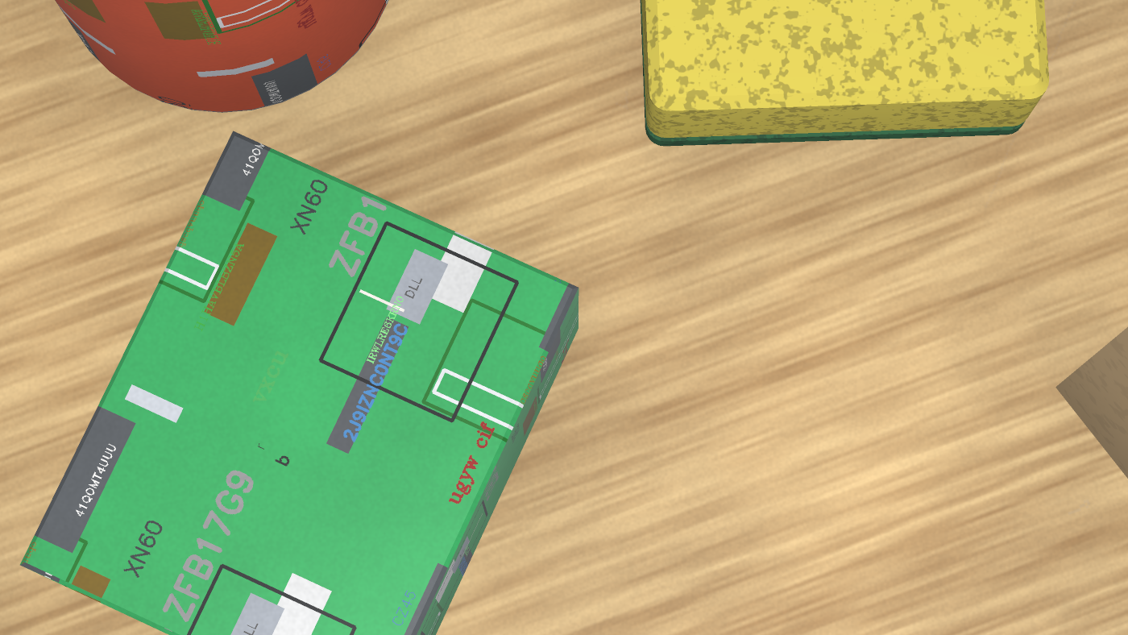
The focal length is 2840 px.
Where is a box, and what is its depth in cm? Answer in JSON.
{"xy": [306, 415], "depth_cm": 48.3}
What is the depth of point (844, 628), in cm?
52.2
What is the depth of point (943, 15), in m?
0.509
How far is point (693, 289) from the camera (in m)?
0.533
